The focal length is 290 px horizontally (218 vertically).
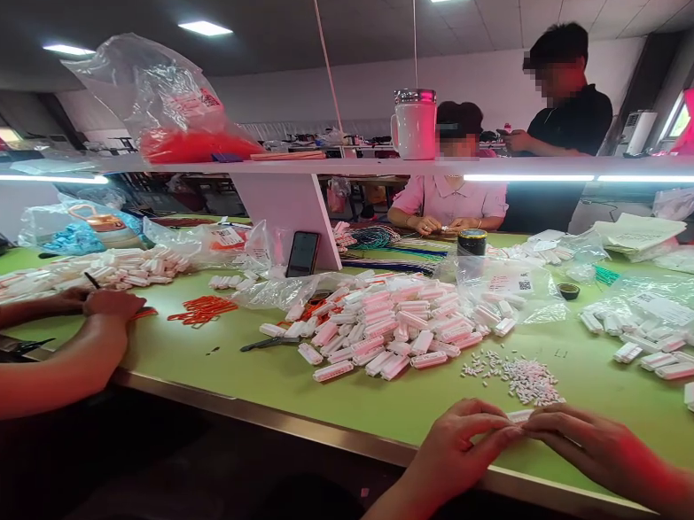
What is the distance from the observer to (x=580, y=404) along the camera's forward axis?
11.80 inches

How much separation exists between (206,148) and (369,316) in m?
0.58

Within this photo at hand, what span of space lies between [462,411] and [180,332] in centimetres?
57.9

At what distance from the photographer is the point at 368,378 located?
427 mm

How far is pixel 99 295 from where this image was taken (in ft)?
2.39

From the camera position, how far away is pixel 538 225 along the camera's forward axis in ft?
6.29

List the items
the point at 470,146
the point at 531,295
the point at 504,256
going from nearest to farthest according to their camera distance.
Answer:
1. the point at 531,295
2. the point at 504,256
3. the point at 470,146

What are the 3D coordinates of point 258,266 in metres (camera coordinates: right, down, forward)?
(-0.229, 0.029, 0.892)

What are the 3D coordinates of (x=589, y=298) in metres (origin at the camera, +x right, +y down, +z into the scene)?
(0.518, 0.106, 0.508)

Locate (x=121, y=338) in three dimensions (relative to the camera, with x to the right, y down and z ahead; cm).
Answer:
(-39.0, 19.2, 63.7)

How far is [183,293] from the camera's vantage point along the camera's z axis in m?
0.84

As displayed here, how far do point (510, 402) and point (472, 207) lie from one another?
3.364ft

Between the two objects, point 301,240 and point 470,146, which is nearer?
point 301,240

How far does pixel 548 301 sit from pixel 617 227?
1.838 feet

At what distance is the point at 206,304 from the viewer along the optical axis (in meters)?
0.74

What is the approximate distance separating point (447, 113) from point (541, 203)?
4.513ft

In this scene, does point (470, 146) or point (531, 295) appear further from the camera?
point (470, 146)

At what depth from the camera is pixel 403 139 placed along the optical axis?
0.58 metres

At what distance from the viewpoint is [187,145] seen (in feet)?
2.41

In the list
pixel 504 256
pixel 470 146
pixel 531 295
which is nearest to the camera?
pixel 531 295

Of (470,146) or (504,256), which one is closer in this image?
(504,256)

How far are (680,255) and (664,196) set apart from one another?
0.23m

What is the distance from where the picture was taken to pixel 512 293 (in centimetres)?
54.1
